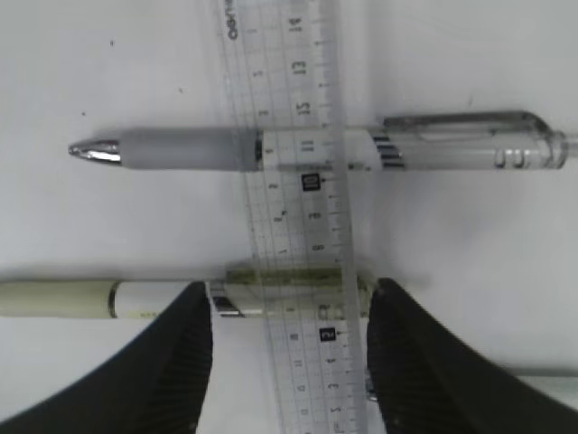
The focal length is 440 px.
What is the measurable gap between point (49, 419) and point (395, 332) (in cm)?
6.5

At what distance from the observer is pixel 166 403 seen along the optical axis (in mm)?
82

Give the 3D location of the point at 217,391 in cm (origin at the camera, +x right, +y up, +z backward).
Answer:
(-2.7, -7.0, -16.4)

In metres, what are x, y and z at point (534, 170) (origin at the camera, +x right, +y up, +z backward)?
(0.071, 0.009, -0.131)

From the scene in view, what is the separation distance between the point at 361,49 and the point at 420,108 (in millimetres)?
24

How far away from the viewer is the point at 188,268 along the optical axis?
147 mm

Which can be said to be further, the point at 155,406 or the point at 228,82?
the point at 228,82

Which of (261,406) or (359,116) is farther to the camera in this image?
(261,406)

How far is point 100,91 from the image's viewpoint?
0.129 meters

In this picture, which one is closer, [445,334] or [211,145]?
[445,334]

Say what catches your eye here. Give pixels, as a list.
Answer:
- grey-grip clear-barrelled pen [191, 149]
- short clear plastic ruler [293, 227]

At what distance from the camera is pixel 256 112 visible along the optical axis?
0.400ft

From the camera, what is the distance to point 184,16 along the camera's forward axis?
0.121 metres

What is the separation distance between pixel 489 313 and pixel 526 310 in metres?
0.012

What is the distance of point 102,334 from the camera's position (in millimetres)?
157

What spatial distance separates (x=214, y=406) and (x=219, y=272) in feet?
0.185

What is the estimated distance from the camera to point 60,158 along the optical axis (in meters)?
0.136

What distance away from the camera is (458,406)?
2.57 inches
